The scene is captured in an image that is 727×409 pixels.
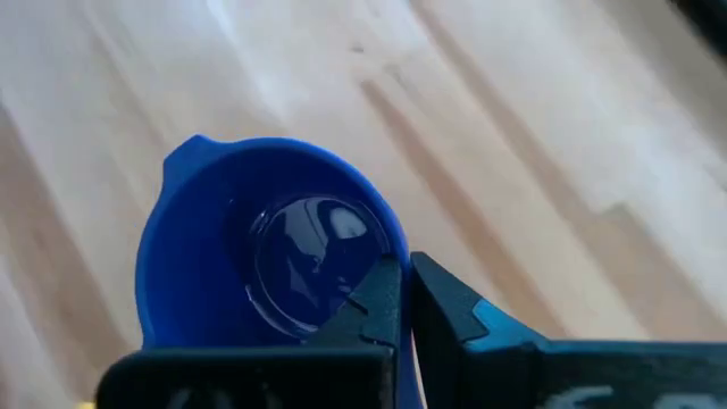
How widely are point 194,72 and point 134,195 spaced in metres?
0.076

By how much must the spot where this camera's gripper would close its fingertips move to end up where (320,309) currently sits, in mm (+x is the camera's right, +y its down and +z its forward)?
(-30, 22, 32)

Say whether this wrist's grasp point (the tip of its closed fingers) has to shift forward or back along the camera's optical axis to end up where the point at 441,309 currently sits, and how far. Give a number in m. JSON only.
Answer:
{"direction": "back", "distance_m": 0.038}

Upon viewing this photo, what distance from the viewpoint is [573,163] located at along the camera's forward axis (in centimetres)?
17.1

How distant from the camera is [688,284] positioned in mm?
160

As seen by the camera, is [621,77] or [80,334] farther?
[80,334]

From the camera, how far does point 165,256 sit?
115 mm

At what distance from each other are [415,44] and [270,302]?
0.140 metres

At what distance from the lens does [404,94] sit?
0.605 ft

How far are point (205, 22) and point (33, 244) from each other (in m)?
0.160

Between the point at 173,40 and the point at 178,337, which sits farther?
the point at 173,40

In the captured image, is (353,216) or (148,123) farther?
(148,123)

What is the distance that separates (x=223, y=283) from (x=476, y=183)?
4.70 inches

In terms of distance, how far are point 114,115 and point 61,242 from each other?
0.255 ft

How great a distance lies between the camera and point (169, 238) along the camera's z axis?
11.5 cm

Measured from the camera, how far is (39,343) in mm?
203

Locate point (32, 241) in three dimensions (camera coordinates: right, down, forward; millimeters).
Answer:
(-194, 21, 209)

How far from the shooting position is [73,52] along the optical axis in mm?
214

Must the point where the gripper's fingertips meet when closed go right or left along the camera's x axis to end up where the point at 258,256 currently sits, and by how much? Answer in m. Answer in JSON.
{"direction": "left", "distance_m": 0.054}

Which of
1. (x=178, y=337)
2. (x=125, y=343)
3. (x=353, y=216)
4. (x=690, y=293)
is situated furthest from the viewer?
(x=125, y=343)

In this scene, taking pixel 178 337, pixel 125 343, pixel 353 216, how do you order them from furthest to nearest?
pixel 125 343 → pixel 353 216 → pixel 178 337

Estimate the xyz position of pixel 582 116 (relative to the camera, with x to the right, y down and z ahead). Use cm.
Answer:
(9.9, -4.2, 17.2)

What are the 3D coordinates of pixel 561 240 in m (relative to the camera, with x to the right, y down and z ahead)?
(0.088, 0.016, 0.169)

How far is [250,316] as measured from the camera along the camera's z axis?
137 mm

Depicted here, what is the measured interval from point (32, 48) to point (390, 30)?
0.215 m

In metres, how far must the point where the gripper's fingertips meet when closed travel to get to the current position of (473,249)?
0.076

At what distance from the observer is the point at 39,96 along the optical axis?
0.215 meters
